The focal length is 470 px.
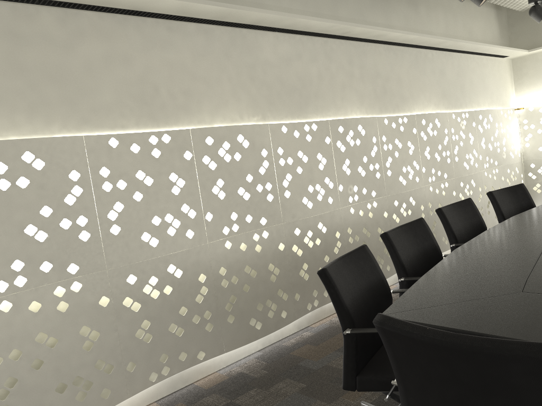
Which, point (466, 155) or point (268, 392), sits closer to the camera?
point (268, 392)

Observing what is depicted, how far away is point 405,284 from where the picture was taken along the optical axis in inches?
85.2

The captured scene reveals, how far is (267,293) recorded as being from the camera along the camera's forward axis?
2.94 meters

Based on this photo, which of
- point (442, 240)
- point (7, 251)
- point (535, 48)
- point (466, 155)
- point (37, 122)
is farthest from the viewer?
point (535, 48)

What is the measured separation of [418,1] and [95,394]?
4207mm

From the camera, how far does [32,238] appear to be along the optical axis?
2.06 m

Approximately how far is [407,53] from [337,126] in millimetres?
1352

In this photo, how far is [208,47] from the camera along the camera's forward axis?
2791 millimetres

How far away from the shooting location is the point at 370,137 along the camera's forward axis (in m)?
3.72

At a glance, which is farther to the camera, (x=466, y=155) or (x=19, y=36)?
(x=466, y=155)

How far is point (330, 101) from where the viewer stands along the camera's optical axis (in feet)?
11.5

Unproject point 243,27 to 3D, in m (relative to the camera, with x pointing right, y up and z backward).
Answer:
(-0.17, 1.10, -2.95)

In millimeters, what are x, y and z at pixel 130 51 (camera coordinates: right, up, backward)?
(-736, 797, -2459)

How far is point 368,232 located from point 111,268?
2.16 m

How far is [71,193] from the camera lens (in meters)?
2.17

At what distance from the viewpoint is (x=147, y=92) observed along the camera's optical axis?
252 centimetres

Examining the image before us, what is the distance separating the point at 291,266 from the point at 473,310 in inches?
71.9

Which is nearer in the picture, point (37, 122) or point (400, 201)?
point (37, 122)

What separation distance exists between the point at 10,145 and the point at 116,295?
0.84 m

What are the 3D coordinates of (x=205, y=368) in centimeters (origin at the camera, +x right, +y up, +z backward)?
(-38, -95, -269)

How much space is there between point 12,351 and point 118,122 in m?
1.17

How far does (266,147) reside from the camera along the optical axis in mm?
2985

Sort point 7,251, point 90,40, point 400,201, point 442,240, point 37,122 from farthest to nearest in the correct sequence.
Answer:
point 442,240, point 400,201, point 90,40, point 37,122, point 7,251
